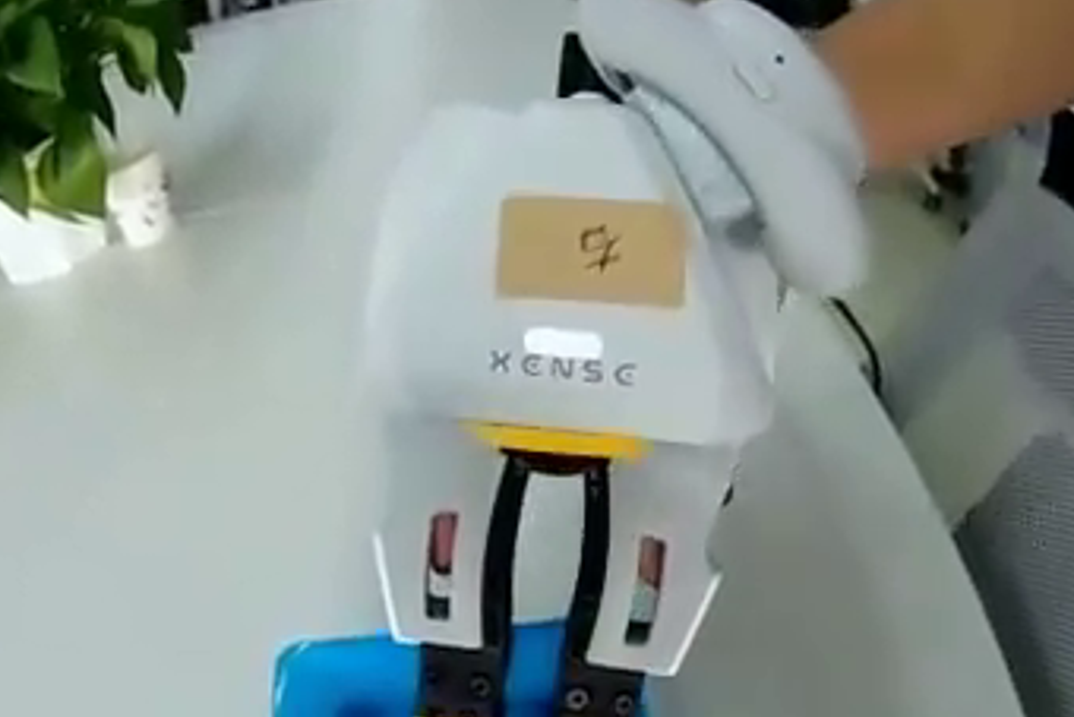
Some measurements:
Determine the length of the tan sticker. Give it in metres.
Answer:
Roughly 0.025 metres at its longest.
